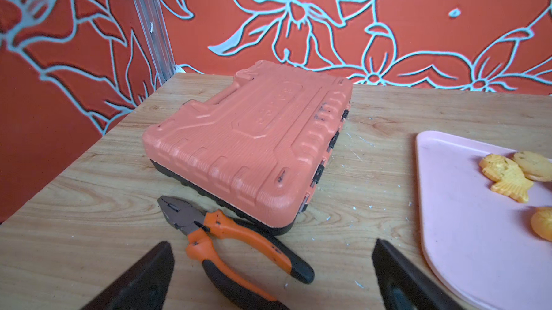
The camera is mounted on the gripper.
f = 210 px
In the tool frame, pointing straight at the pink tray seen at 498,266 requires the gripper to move down.
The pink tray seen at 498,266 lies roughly 223 millimeters from the fingertips.
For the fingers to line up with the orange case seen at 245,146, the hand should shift 26 millimeters to the left.
